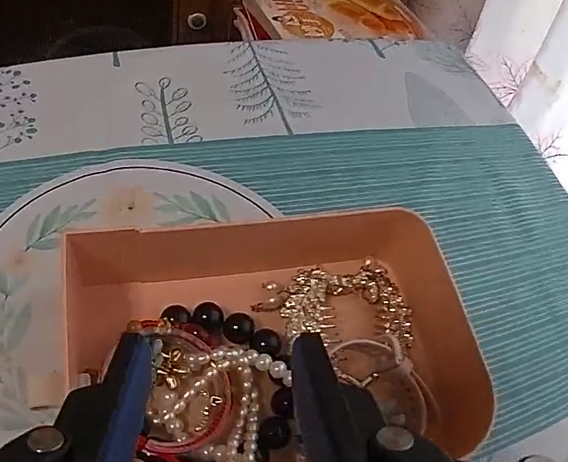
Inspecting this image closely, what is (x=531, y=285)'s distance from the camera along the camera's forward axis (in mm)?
291

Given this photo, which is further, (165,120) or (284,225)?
(165,120)

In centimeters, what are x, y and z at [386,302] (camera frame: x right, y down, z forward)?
(5.3, 3.7, 25.3)

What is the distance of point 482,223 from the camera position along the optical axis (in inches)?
12.33

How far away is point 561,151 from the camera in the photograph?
509 millimetres

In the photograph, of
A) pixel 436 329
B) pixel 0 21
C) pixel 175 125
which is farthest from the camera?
pixel 0 21

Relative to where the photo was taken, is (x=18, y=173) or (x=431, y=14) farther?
(x=431, y=14)

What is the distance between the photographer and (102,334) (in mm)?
219

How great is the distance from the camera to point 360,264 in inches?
10.73

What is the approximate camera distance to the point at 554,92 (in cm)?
49.5

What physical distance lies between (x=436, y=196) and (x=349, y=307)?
0.111 metres

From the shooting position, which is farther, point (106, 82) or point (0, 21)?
point (0, 21)

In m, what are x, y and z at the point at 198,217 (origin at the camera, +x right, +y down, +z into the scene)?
(-0.048, -0.008, 0.276)

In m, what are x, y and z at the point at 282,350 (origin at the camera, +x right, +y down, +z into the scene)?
(0.000, 0.056, 0.228)

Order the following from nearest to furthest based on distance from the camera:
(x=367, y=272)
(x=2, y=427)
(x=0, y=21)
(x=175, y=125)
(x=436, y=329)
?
1. (x=2, y=427)
2. (x=436, y=329)
3. (x=367, y=272)
4. (x=175, y=125)
5. (x=0, y=21)

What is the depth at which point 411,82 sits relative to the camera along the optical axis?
39.1 centimetres

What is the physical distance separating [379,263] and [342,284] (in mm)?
33

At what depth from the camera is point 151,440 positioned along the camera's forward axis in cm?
18.2

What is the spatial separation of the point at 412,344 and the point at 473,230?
10.2 cm

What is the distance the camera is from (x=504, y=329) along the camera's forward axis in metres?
0.269

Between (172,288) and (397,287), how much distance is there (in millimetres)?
121

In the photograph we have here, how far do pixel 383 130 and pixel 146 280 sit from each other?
201 millimetres

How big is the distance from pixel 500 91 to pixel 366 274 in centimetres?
47.1
